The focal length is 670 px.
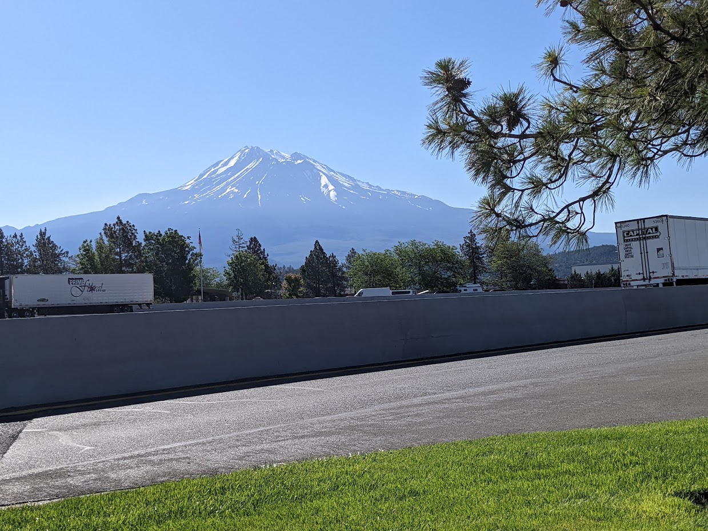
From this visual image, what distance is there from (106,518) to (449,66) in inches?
195

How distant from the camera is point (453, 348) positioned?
54.0 ft

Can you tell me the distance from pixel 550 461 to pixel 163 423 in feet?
16.8

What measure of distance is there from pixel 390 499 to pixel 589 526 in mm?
1400

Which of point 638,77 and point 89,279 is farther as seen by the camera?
point 89,279

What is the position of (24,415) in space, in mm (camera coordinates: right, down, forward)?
(-4727, 2154, 9641)

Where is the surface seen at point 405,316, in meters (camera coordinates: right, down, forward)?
(1.21, 1.21, 15.76)

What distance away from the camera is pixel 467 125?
22.2 feet

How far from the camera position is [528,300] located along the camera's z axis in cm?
1841

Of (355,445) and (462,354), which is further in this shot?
(462,354)

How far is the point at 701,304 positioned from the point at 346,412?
18.6 meters

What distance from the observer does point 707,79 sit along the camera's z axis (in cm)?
527

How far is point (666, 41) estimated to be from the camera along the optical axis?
5496 mm

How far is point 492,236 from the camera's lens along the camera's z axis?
6719 millimetres

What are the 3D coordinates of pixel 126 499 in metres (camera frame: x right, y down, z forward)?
(-1.75, 1.79, 5.16)

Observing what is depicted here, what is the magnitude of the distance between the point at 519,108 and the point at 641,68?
116 cm

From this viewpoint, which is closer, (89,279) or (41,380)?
(41,380)

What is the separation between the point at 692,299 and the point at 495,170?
19.2m

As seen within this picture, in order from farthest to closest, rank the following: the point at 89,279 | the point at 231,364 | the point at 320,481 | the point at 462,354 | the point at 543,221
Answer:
1. the point at 89,279
2. the point at 462,354
3. the point at 231,364
4. the point at 543,221
5. the point at 320,481

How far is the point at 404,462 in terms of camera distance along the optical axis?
19.5 feet

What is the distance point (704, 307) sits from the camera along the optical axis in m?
23.2

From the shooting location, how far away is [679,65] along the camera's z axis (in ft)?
17.5

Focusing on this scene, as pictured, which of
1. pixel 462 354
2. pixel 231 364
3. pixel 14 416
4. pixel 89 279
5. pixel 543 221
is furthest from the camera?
pixel 89 279
